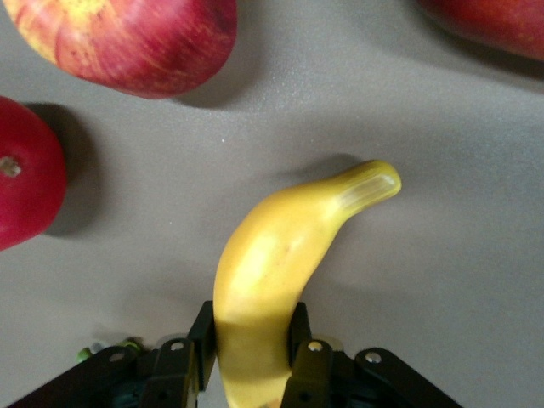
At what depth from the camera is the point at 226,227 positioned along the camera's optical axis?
171mm

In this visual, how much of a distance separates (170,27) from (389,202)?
114mm

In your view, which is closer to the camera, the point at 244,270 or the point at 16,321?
the point at 244,270

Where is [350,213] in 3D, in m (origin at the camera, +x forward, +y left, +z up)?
(0.133, -0.031, -0.002)

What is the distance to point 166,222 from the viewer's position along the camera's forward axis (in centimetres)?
17.7

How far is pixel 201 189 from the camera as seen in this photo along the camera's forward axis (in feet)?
0.551

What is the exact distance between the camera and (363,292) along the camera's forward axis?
16.8 cm

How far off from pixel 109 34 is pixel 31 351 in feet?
0.753

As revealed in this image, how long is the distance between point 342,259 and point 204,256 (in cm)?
7.4

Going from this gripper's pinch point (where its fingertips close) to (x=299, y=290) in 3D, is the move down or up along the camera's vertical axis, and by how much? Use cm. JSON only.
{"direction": "up", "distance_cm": 2.8}

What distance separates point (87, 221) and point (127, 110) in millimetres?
69

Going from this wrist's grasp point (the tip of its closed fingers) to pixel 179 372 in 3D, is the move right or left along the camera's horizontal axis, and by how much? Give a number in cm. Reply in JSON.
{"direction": "left", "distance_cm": 1.8}

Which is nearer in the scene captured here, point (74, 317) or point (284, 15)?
point (284, 15)

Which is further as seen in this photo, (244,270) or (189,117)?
(189,117)

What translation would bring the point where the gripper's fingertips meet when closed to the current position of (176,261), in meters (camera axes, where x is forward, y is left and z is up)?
(0.018, 0.044, 0.032)

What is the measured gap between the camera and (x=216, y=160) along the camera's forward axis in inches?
6.40

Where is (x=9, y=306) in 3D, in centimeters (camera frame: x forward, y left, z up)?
(21.5, 17.4, -6.5)

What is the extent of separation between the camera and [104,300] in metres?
0.199

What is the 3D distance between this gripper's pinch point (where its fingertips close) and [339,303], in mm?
46

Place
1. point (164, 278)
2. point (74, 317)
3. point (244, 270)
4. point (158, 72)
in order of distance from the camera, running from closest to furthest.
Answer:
point (158, 72) < point (244, 270) < point (164, 278) < point (74, 317)

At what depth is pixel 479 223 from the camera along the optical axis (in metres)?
0.149

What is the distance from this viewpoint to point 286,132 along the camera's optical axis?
153mm

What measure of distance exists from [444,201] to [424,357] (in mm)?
85

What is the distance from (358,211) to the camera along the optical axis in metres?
0.134

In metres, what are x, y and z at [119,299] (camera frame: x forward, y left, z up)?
(0.197, 0.093, -0.055)

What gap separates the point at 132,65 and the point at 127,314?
0.509ft

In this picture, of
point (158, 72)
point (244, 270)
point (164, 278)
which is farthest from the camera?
point (164, 278)
